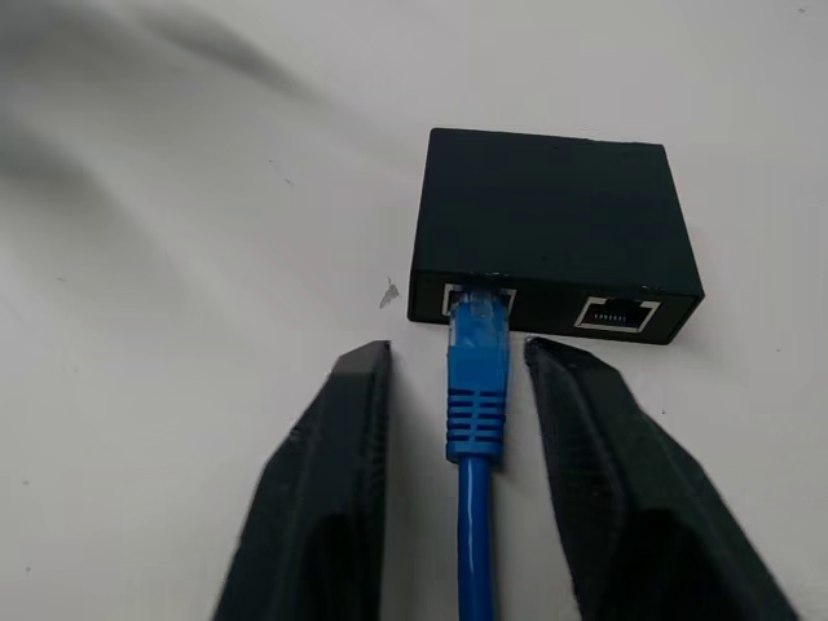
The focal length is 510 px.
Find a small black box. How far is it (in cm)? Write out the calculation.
Location: (567, 225)
Edge pixels: (419, 222), (689, 247)
Span in pixels = sqrt((689 - 419)**2 + (247 - 222)**2) = 271 px
True span ~ 5.5 cm
Distance from the camera = focal length * true span / span in pixels = 510 * 5.5 / 271 = 10.4 cm
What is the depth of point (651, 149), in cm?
12.0
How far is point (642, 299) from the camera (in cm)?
9.8
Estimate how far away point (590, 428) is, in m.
0.067
